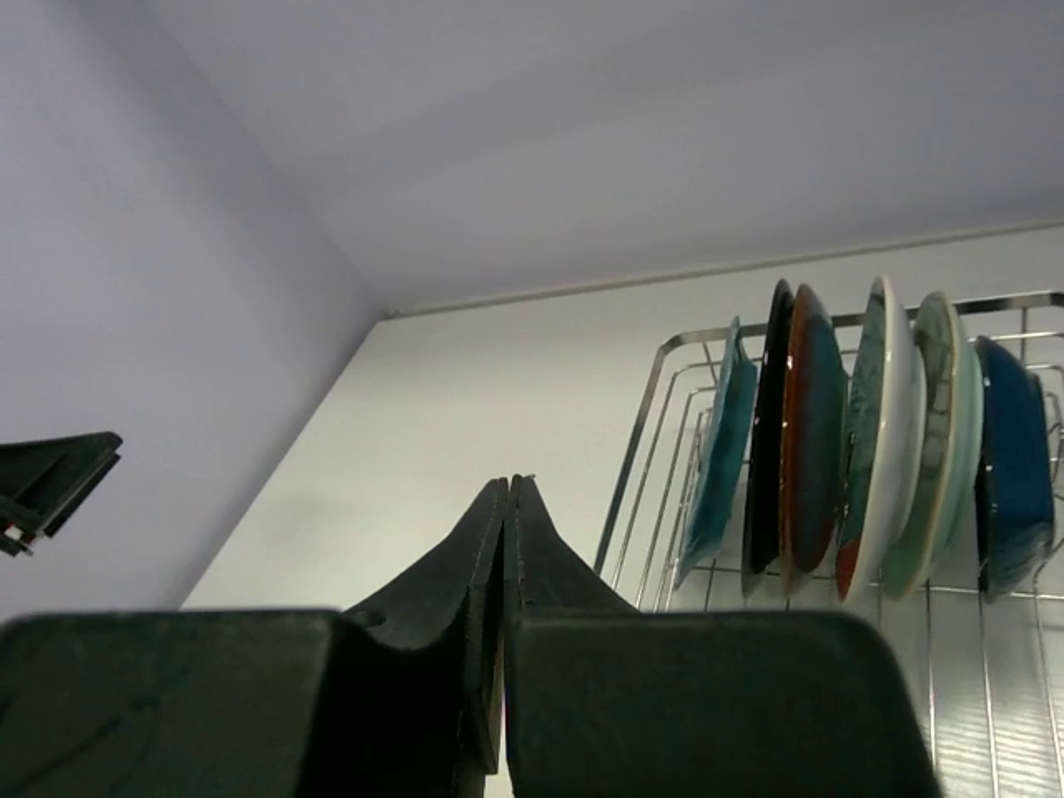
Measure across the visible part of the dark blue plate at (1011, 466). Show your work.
True size ≈ 13.4 cm
Edge pixels: (1007, 350), (1018, 584)
Apparent size = √((1018 − 1007)² + (584 − 350)²) = 234 px
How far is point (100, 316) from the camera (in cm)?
78.4
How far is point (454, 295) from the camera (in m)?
1.089
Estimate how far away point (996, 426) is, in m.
0.349
